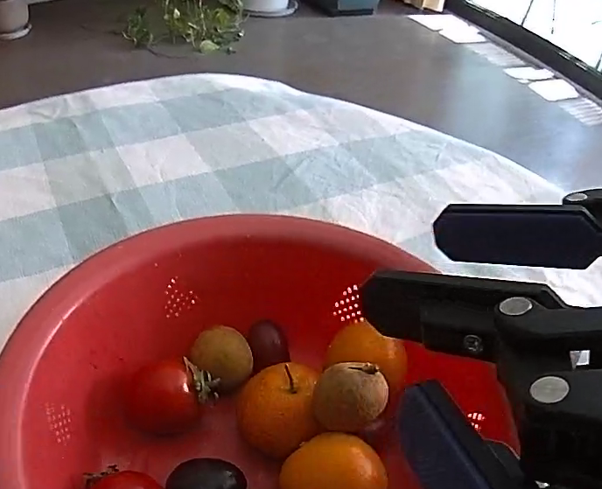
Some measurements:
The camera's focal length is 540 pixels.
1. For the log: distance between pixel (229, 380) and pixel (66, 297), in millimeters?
77 millimeters or so.
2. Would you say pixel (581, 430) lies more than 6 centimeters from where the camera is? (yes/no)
Yes
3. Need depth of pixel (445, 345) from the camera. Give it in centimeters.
Estimated at 12.8 centimeters.
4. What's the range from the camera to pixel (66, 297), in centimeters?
Somewhere near 18.9 centimeters.
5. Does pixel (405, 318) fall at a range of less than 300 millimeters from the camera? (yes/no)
Yes
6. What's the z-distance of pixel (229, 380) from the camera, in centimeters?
That's 22.2 centimeters.
